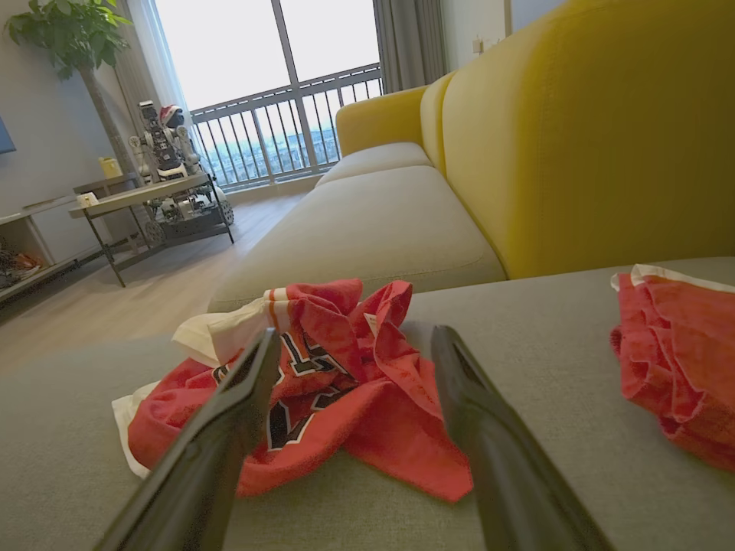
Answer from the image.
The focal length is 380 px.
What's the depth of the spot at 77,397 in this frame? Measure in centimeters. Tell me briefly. Maybe 38 cm.
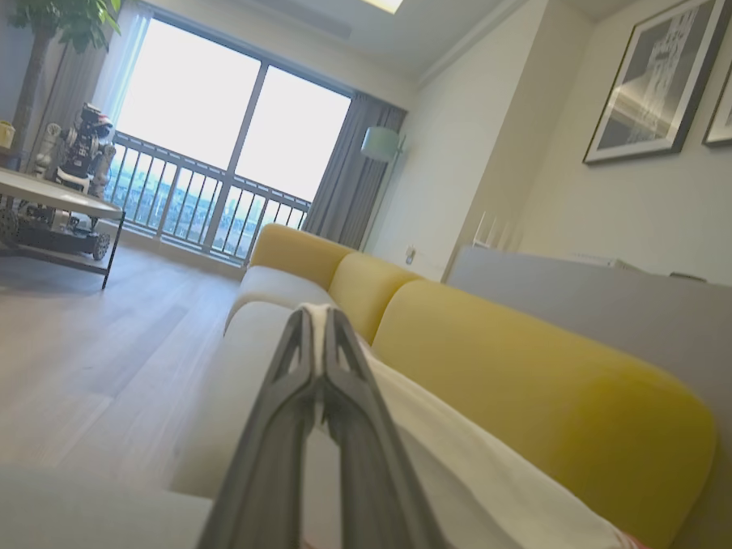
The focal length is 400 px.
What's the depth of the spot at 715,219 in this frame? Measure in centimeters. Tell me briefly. Maybe 112 cm.
